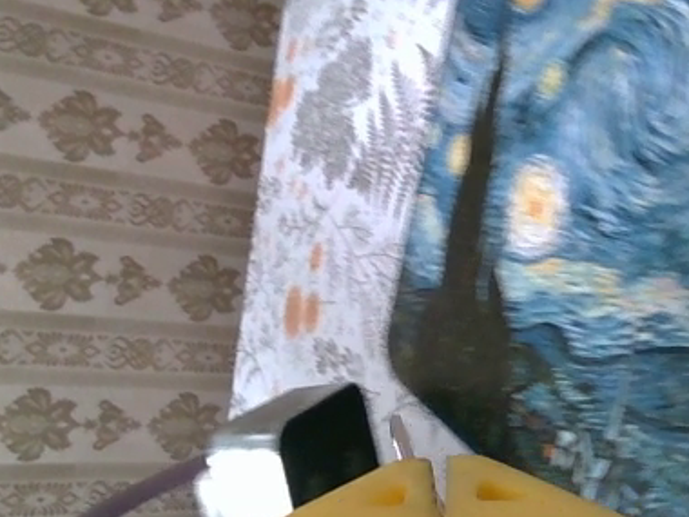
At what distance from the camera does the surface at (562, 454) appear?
about 5.4 inches
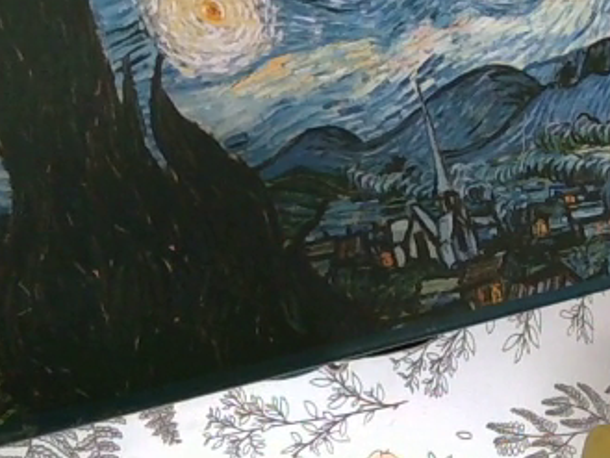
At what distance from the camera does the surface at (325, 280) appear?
about 4.8 inches
